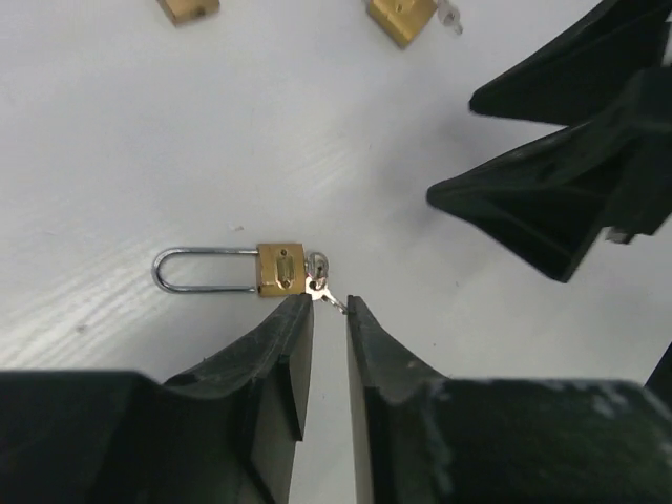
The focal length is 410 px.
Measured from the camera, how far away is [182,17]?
230mm

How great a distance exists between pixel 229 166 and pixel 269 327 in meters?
0.152

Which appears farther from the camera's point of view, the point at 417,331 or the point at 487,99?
the point at 417,331

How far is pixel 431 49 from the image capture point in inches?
12.35

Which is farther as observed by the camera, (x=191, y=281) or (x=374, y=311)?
(x=374, y=311)

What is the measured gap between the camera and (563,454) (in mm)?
32

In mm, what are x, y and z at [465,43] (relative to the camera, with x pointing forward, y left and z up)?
(330, -101, 172)

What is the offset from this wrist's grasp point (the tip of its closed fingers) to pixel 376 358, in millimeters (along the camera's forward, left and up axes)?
(-62, -12, -6)

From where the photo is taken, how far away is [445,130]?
1.008ft

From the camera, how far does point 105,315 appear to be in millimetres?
199

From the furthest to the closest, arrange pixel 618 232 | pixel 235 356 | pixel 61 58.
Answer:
pixel 61 58 > pixel 618 232 > pixel 235 356

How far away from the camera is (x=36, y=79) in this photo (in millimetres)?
202

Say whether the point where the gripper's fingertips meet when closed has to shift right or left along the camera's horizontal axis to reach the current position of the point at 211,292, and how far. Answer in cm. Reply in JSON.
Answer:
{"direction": "left", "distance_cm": 6.5}

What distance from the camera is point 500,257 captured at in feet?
1.020

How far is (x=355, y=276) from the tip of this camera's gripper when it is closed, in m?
0.110

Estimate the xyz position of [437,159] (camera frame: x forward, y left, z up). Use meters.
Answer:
(0.299, -0.071, 0.071)

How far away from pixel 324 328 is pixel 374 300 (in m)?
0.038

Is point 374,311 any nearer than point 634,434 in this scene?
No

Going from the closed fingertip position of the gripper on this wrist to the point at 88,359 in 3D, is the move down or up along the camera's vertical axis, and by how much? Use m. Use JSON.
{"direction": "down", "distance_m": 0.033}

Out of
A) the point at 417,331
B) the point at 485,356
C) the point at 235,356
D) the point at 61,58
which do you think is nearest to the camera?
the point at 235,356

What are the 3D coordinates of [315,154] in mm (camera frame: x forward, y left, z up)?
(259, 16, 64)

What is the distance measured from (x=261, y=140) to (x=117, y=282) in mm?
113

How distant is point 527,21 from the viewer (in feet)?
1.208

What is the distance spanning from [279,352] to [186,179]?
0.164 metres

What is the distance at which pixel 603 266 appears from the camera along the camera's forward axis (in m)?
0.360

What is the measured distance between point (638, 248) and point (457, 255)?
22.0cm

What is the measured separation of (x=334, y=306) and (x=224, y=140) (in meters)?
0.117
